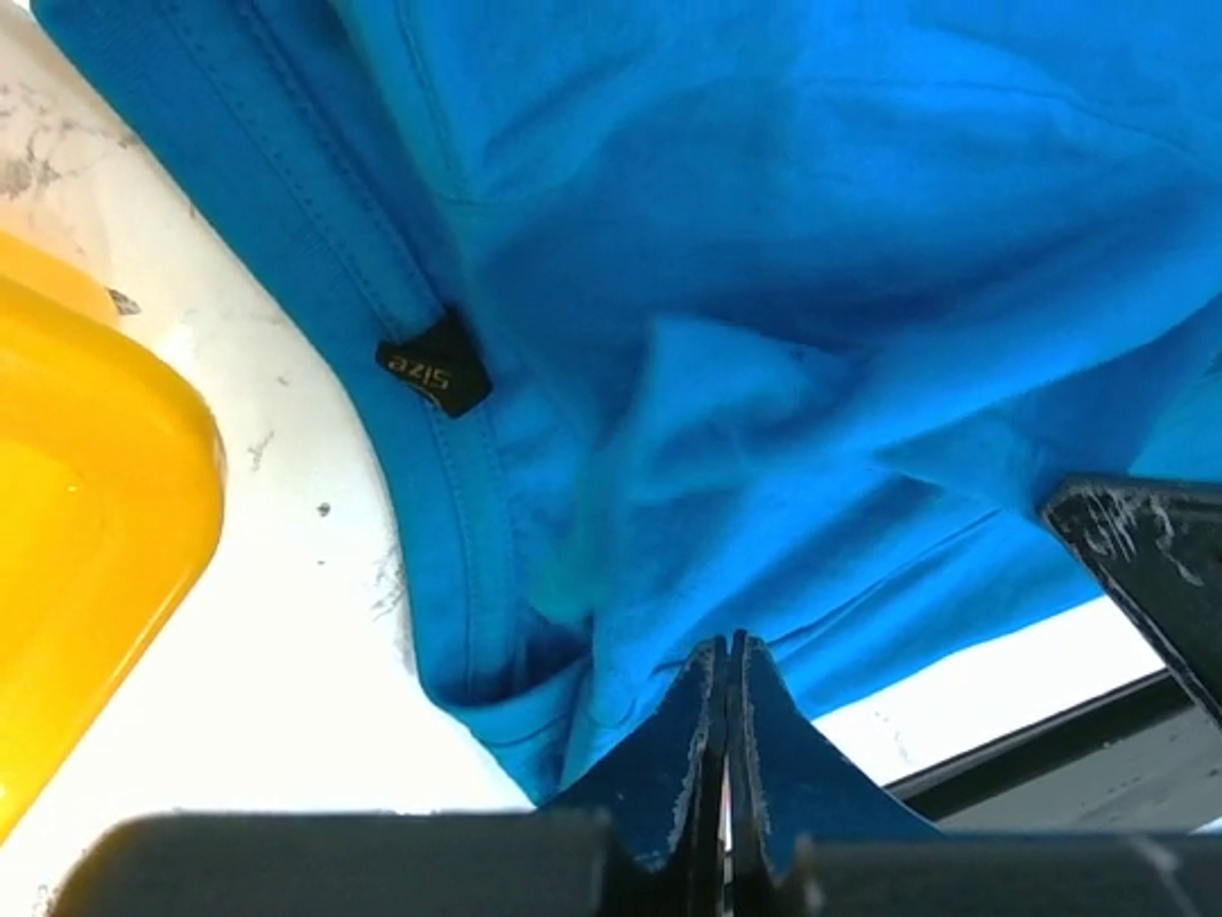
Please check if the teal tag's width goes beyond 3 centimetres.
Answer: Not in this picture.
